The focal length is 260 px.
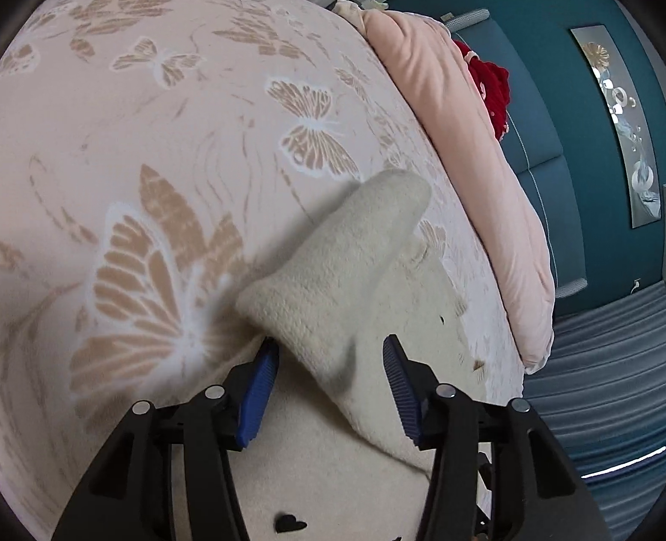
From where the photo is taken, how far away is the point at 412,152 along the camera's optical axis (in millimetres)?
409

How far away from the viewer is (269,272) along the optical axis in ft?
0.487

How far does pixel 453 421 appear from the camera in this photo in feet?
0.200

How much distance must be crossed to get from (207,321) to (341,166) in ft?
0.592

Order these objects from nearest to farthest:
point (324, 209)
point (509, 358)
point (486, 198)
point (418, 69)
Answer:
point (324, 209)
point (418, 69)
point (486, 198)
point (509, 358)

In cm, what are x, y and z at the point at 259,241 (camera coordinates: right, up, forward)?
(-4.2, 1.7, 14.7)

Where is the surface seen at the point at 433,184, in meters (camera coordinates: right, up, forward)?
(0.190, 0.163, 0.455)

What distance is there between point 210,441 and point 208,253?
3.63 inches

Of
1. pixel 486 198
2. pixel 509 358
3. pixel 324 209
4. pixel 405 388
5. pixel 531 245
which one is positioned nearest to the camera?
pixel 405 388

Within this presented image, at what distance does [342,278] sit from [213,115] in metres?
0.134

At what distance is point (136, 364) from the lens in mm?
83

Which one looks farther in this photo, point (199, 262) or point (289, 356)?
point (289, 356)

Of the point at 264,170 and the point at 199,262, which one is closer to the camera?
the point at 199,262

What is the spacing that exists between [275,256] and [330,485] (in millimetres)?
158

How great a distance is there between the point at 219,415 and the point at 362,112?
356 mm

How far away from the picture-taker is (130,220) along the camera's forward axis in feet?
0.305

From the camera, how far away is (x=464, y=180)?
1.934ft

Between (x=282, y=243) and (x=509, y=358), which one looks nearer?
(x=282, y=243)

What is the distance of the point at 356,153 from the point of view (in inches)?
10.12

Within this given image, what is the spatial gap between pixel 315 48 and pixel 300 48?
0.152 ft

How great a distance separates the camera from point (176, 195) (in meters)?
0.113

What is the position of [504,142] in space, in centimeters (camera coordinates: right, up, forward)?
(95.3, 70.8, 110.6)

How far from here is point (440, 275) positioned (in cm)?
31.0
